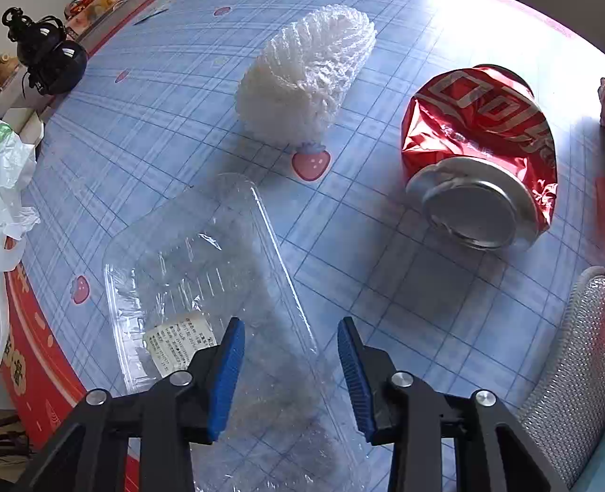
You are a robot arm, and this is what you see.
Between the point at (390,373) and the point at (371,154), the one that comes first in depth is the point at (390,373).
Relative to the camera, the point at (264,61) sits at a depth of 14 cm.
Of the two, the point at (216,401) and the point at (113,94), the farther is the point at (113,94).
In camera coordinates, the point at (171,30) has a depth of 31 cm.
